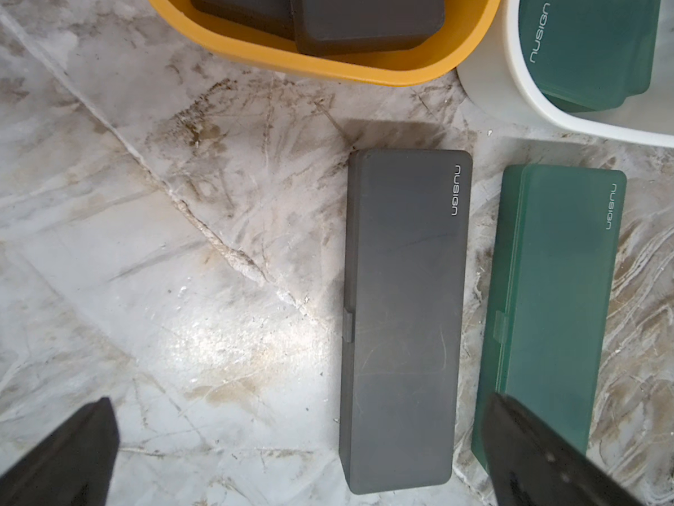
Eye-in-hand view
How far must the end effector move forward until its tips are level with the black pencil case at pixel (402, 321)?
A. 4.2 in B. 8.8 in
A. 4.2 in
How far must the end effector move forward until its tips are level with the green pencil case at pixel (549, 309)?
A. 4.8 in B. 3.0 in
A. 4.8 in
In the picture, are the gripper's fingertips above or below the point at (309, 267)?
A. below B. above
A. below
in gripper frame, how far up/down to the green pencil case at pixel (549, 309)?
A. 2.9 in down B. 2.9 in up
A. 2.9 in down
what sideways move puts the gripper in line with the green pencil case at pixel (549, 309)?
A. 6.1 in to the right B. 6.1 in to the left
A. 6.1 in to the right
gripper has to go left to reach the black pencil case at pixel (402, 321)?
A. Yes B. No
B. No
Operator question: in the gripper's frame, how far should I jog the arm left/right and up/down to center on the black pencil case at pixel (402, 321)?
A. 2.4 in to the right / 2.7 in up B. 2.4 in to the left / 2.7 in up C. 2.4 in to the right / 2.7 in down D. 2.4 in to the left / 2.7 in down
C. 2.4 in to the right / 2.7 in down
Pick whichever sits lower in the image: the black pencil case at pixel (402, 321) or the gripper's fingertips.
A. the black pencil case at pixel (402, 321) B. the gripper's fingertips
B. the gripper's fingertips
